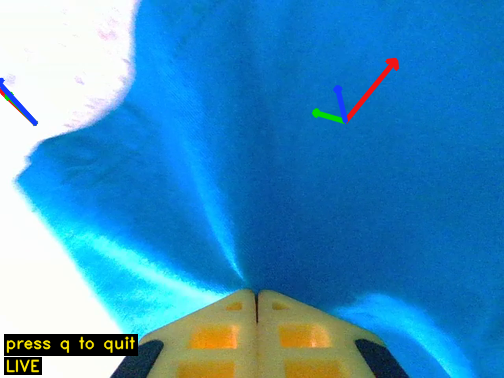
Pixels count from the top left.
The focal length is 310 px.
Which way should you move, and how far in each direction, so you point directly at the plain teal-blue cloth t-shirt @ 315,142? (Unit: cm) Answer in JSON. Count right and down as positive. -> {"right_cm": 2, "down_cm": -4}
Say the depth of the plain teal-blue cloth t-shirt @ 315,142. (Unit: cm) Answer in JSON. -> {"result_cm": 11}
